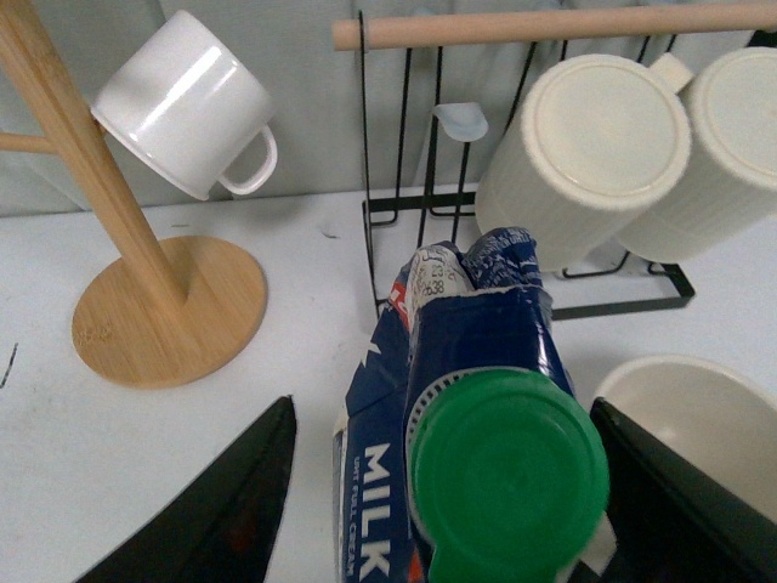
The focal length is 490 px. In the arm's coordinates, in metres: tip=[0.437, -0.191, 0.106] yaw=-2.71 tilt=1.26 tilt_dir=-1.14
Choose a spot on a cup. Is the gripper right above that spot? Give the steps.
Cup: pixel (185, 106)
Where the gripper would land: (430, 401)
Offset right in the picture ≈ -0.106 m
Offset up in the picture ≈ 0.165 m
Picture right, in the arm's axes = (cos(yaw), sin(yaw)) = (cos(-2.71), sin(-2.71)) = (-0.908, -0.418)
Picture up, in the arm's axes = (-sin(yaw), cos(yaw)) = (0.418, -0.908)
Move = offset right × picture right + offset up × picture up = -0.106 × (-0.908, -0.418) + 0.165 × (0.418, -0.908) = (0.165, -0.106) m
Target = tip + move = (0.437, -0.191) + (0.165, -0.106) = (0.602, -0.297) m
Length of the move = √(0.165² + (-0.106)²) = 0.196 m
Lined up (within 0.02 m)? 0.196 ≥ 0.02, so no
